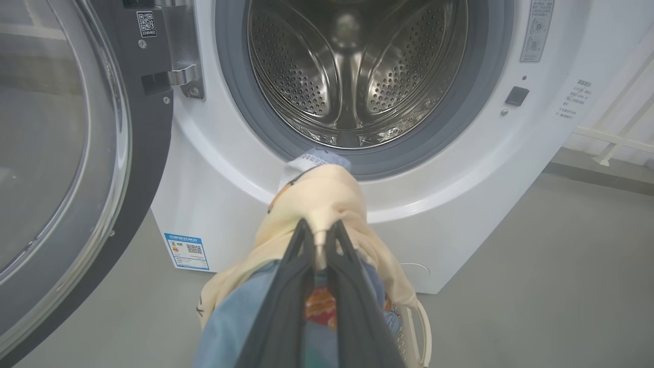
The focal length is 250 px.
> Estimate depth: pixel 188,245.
Approximately 46.2 cm.
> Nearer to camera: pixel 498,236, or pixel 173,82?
Pixel 173,82, it seems.
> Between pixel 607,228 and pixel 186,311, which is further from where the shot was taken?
I think pixel 607,228.
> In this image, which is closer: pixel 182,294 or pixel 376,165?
Pixel 376,165, I think.
